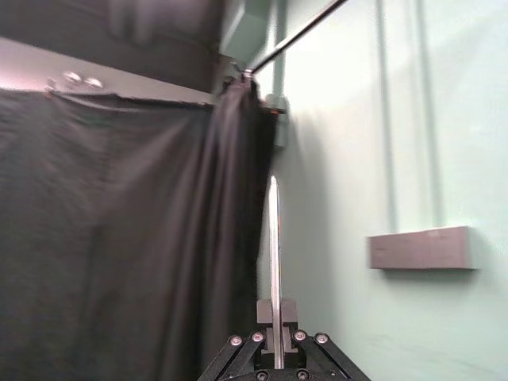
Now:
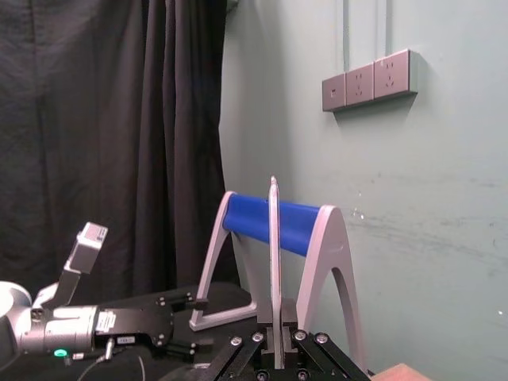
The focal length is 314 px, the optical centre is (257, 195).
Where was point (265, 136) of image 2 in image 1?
[306, 278]
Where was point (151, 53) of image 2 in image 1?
[202, 194]
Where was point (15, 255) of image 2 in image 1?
out of view
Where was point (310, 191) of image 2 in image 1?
[357, 352]
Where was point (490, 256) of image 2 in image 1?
out of view
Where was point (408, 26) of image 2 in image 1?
[457, 200]
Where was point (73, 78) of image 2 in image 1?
[129, 211]
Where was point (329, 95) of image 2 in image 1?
[376, 253]
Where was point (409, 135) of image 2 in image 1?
[473, 315]
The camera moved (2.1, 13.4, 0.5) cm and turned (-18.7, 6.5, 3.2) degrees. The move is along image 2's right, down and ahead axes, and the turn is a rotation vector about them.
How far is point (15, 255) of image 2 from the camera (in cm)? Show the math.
Same point in image 1: out of view, so can't triangulate
Depth by eye ~ 112.7 cm
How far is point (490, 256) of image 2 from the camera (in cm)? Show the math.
Same point in image 1: out of view, so can't triangulate
Depth by eye ~ 56.9 cm
